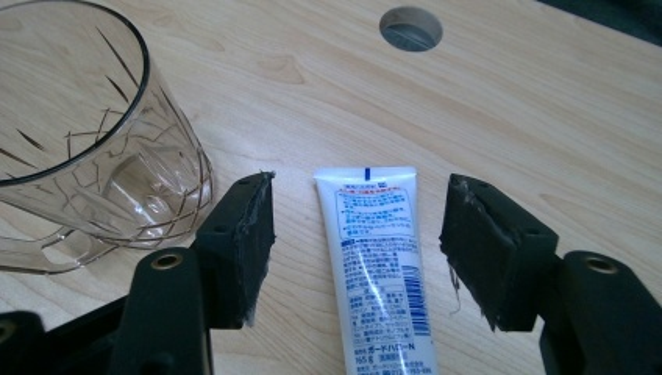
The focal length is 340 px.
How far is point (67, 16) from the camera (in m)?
0.13
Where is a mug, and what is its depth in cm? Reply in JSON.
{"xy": [106, 167], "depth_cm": 11.1}
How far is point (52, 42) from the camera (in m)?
0.14
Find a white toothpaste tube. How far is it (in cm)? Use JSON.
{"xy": [366, 194], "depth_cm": 19.5}
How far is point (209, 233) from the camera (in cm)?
7.0
